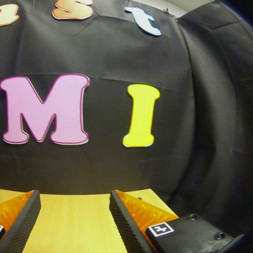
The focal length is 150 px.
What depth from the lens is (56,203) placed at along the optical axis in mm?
551

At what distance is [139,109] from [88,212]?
0.586m

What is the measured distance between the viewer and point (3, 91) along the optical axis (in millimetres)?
428

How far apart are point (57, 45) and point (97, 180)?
2.469 feet

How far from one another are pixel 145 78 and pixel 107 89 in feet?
0.689

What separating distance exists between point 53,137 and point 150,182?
64.9 cm

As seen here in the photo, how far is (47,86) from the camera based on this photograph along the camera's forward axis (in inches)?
19.87

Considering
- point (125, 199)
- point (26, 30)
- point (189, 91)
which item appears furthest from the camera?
point (189, 91)

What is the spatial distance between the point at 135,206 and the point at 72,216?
570 millimetres

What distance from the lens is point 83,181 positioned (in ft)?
2.183

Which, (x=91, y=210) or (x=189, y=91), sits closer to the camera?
(x=91, y=210)

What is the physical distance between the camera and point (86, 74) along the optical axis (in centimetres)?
56.1

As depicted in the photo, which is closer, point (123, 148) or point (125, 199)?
point (125, 199)

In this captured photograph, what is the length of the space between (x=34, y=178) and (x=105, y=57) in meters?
0.737

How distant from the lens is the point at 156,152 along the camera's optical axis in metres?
0.792

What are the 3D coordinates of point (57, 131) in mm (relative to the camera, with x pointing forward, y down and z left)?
(555, 24, 282)

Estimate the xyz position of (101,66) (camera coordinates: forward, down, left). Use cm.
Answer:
(58.1, -29.6, 8.8)

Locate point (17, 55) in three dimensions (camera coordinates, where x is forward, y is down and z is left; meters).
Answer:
(0.426, -0.367, 0.422)

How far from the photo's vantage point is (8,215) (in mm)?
62

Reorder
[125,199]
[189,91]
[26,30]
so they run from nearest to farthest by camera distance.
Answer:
[125,199], [26,30], [189,91]

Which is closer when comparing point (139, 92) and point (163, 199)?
point (139, 92)

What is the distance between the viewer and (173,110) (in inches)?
30.80

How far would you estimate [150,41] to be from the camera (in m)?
0.668
